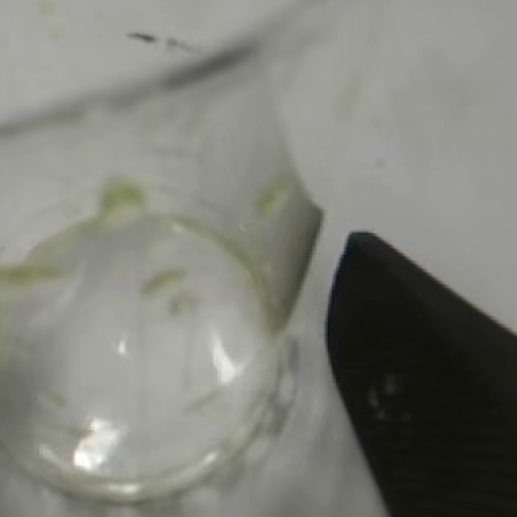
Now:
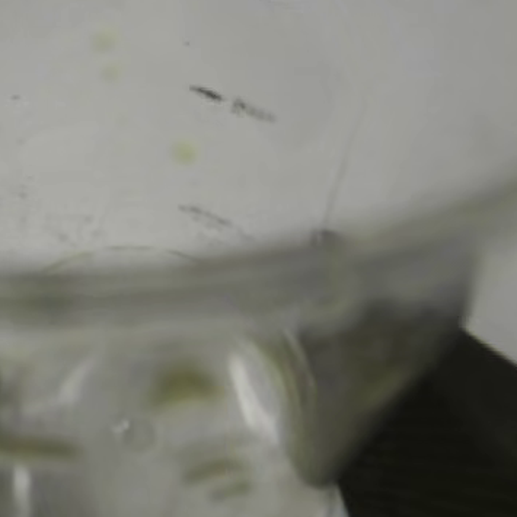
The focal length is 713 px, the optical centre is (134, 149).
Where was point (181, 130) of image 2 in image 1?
[122, 65]
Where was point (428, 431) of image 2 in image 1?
on the gripper
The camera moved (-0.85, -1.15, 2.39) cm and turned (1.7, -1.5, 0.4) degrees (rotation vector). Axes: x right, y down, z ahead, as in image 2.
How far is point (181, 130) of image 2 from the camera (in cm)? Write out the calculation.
Same point in image 1: (122, 65)
Lens distortion: small
Without the rotation = (122, 65) rotated by (-1.7, 1.5, -0.4) degrees = (140, 86)
Shift in y = 86 − 130 = -44 px
Pixels from centre = 86 − 149 = -63 px
Depth = (focal length × move down − pixels from centre × move ahead) ÷ shift = (713 × (-1.15) − (-63) × 2.39) ÷ (-44) = (-819.95 − (-150.57)) ÷ (-44) = -669.38 ÷ (-44) = 15.2 cm
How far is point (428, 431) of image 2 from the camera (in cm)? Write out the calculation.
Same point in image 1: it moves with the camera, so can't triangulate
Estimated depth ≈ 7.6 cm
